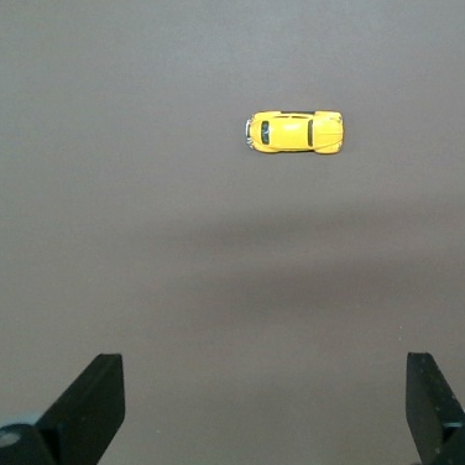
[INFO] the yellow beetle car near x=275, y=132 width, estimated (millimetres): 44
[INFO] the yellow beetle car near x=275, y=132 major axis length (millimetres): 108
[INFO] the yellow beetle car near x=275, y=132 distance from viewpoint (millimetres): 523
